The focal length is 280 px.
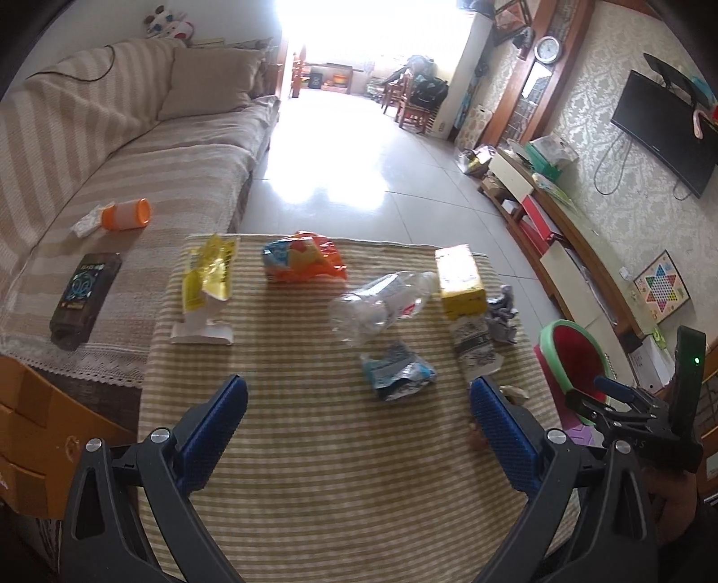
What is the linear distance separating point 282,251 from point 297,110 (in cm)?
281.7

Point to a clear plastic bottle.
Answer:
(382,301)

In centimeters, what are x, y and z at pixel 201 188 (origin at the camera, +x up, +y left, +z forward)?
(27.2, 37.8, 54.1)

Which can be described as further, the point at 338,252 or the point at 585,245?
the point at 585,245

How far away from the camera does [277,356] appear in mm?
290

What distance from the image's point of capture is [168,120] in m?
0.839

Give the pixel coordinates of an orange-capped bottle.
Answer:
(126, 214)

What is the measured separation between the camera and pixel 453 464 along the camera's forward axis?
25.4cm

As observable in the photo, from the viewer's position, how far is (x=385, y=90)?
274.1cm

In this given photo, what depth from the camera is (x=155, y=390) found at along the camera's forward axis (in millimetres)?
223

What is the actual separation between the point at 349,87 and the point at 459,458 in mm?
4720

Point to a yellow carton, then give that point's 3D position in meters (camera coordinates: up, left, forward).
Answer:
(460, 280), at (0.028, -0.131, 0.341)

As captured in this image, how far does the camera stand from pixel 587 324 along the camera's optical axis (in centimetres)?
99.9

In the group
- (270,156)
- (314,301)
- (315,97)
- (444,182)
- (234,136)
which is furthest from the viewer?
(315,97)

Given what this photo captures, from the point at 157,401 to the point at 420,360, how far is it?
30.4 centimetres

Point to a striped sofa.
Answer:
[112,180]

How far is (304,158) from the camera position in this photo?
5.131 feet

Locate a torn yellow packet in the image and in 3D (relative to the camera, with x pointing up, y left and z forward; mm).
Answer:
(209, 274), at (32, 170, 278)

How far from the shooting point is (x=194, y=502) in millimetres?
170

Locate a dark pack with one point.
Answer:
(85, 292)

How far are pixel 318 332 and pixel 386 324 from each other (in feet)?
0.267

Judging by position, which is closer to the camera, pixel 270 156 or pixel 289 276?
pixel 289 276

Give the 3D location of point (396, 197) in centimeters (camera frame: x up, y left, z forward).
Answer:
(59.4, -20.8, 147.6)
